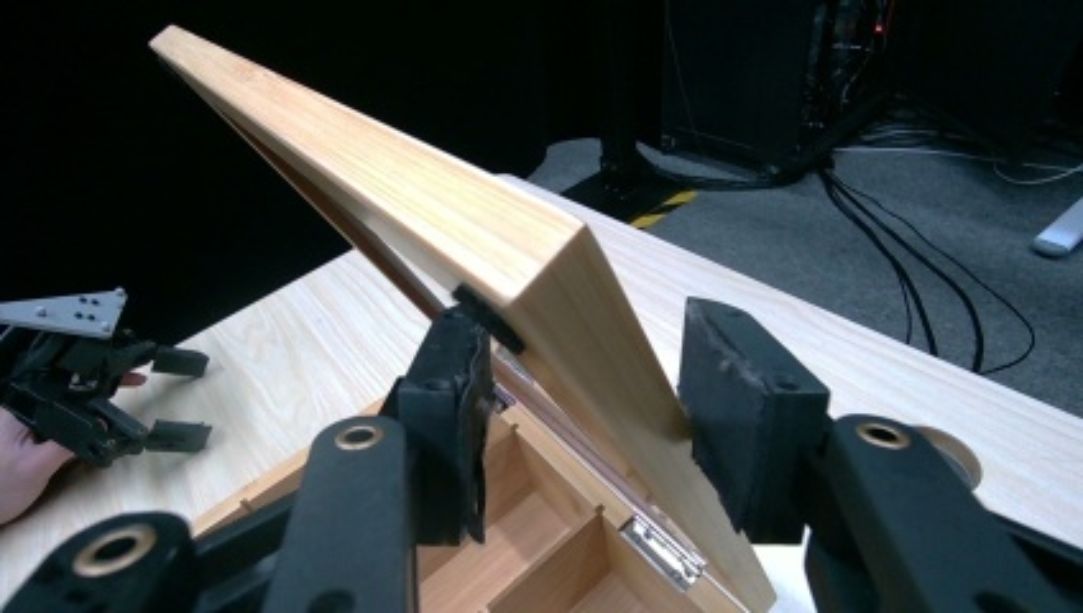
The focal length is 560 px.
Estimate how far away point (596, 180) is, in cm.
178.2
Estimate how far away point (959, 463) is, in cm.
32.6
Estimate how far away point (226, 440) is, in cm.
44.9
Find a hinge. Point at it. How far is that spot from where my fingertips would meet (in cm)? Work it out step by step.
Where the fingertips would meet: pixel (584, 338), depth ≈ 11.2 cm
Hinge: pixel (670, 558), depth ≈ 24.2 cm
Forward = object depth − fingertip depth = 24.2 − 11.2 = 13.0 cm
Right of the fingertips ≈ 4.8 cm
Down from the fingertips ≈ 10.4 cm
Total distance = √(forward² + right² + down²) = √(13.0² + 4.8² + 10.4²) = 17.3 cm
